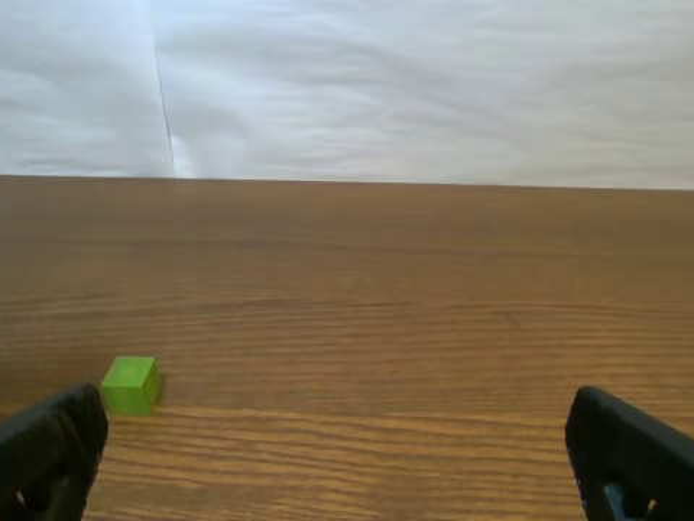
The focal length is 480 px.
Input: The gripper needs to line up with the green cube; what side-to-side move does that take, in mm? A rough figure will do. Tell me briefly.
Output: Estimate: 133mm to the left.
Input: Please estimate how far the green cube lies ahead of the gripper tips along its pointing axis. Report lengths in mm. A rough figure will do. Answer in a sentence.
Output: The green cube is 154mm ahead.
